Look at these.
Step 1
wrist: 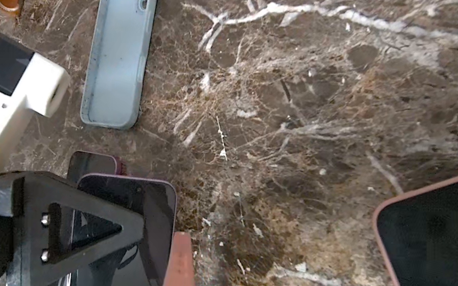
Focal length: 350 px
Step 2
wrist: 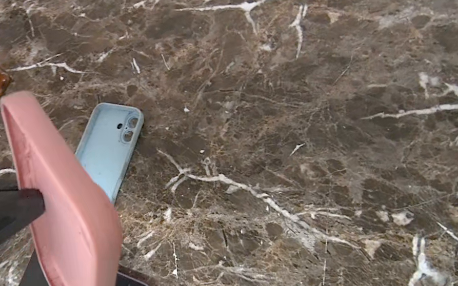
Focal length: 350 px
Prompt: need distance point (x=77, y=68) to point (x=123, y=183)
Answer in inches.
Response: ~7.7 inches

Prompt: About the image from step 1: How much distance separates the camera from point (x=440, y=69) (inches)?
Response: ~8.3 inches

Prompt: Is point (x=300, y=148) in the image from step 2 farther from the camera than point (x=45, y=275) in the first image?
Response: yes

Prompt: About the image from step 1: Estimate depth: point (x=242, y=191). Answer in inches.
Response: ~9.9 inches

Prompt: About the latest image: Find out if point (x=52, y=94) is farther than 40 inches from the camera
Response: no

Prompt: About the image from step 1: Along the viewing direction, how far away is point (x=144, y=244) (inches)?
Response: ~9.3 inches

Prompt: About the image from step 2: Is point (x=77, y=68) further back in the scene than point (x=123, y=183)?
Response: yes

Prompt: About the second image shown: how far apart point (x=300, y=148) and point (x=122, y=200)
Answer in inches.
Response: ~8.1 inches

